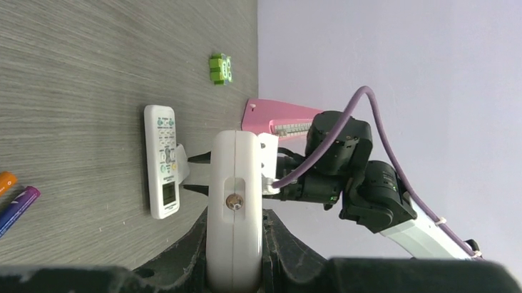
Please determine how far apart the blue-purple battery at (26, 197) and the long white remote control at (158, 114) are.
0.169m
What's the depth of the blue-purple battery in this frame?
0.213m
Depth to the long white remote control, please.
0.350m
